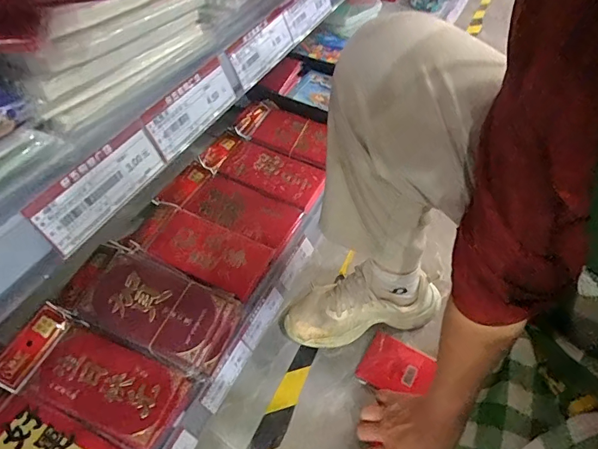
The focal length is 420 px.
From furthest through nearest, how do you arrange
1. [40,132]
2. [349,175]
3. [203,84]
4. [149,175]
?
1. [349,175]
2. [203,84]
3. [149,175]
4. [40,132]

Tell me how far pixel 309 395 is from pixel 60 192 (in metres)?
0.513

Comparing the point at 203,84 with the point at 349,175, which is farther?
the point at 349,175

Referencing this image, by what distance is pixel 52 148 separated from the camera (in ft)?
0.793

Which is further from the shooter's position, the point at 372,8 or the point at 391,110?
the point at 372,8

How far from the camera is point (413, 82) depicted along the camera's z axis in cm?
36.6

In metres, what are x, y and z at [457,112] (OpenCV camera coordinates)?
(0.138, -0.097, 0.364)

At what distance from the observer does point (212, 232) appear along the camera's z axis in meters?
0.630

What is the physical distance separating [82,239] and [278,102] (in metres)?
0.606

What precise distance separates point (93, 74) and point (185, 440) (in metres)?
0.425

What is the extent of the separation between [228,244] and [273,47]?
1.007 ft

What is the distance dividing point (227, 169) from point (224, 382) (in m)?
0.354

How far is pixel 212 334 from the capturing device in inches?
20.05

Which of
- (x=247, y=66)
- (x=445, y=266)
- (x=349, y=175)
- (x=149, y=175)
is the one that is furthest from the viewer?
(x=445, y=266)

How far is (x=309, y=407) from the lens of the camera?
63.7cm

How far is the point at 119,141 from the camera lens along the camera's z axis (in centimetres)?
27.3

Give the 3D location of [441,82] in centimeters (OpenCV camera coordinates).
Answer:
(12.1, -12.1, 35.7)

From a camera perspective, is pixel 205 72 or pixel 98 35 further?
pixel 205 72

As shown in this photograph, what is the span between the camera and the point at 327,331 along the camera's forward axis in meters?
0.666

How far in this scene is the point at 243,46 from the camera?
14.40 inches

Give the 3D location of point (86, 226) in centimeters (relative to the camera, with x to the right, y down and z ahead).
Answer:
(-13.1, 0.1, 26.0)

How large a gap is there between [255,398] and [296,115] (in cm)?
50.6

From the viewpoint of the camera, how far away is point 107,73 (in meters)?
0.273
